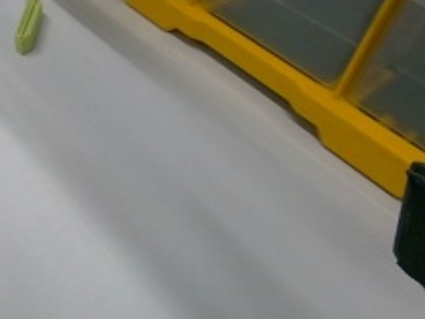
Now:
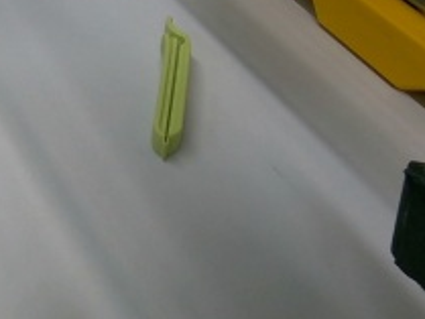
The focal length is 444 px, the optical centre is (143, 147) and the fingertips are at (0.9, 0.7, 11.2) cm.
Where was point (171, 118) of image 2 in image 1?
[26, 29]
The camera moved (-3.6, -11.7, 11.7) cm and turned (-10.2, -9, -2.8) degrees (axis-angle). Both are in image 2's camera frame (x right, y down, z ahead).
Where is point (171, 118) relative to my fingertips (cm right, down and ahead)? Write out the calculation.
In image 1: (26, 29)
Lens distortion: small
Corrected for the turn = (26, 29) rotated by (10.2, 9, 2.8) degrees = (101, -60)
Shift in y = -60 - 118 = -178 px
Pixels from centre = -60 - 147 = -207 px
Depth = (focal length × move down - pixels from centre × move ahead) / shift = (444 × (-11.7) - (-207) × 11.7) / (-178) = (-5194.8 - (-2421.9)) / (-178) = -2772.9 / (-178) = 15.6 cm
Right of the camera = (x - centre x) × depth / focal length = (171 - 143) × 15.6 / 444 = 1.0 cm
Down from the camera = (y - centre y) × depth / focal length = (118 - 147) × 15.6 / 444 = -1.0 cm
Offset = (right, down, depth) - fingertips = (1.0, -1.0, 15.6) - (0.9, 0.7, 11.2) = (0.1, -1.7, 4.4) cm
If I closed now, would that point be between the fingertips? no
